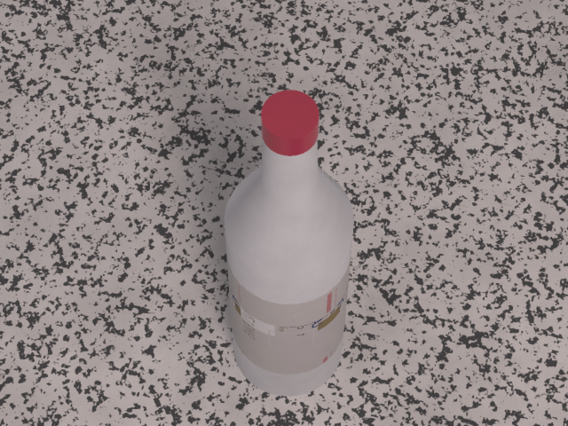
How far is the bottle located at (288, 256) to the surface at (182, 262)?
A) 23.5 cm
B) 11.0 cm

A)

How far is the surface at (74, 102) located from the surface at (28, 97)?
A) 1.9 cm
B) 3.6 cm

B)

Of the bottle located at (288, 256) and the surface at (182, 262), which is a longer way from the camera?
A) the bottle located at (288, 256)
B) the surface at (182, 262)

B)

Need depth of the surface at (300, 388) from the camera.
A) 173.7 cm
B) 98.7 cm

B)

